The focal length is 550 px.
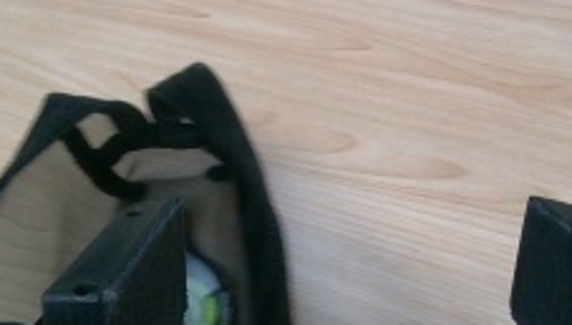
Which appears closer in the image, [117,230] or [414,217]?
[117,230]

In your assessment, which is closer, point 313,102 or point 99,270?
point 99,270

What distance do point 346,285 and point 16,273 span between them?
0.14 metres

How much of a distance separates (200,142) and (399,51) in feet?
0.40

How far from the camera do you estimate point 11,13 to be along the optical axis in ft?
1.16

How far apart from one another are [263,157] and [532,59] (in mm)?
141

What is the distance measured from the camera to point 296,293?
20.9 cm

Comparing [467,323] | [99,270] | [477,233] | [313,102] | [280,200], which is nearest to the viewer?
[99,270]

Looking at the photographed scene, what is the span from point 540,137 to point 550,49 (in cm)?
5.9

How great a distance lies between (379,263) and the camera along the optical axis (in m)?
0.21

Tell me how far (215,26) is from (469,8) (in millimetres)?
140

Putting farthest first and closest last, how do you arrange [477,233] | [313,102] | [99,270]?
1. [313,102]
2. [477,233]
3. [99,270]

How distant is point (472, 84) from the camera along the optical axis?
266mm

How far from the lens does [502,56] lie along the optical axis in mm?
274

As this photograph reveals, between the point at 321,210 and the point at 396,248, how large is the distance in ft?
0.12

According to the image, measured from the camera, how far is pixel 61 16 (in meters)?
0.34

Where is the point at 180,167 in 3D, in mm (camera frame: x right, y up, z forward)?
(-48, -3, 251)

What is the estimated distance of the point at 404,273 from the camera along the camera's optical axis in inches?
8.18

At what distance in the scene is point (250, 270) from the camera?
0.702ft

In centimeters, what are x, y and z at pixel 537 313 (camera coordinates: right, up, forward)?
(4.6, -2.8, 9.7)

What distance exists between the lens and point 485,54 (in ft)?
0.91

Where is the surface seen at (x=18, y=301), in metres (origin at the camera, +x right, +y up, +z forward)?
(-0.109, -0.056, 0.220)

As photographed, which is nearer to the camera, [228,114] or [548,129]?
[228,114]
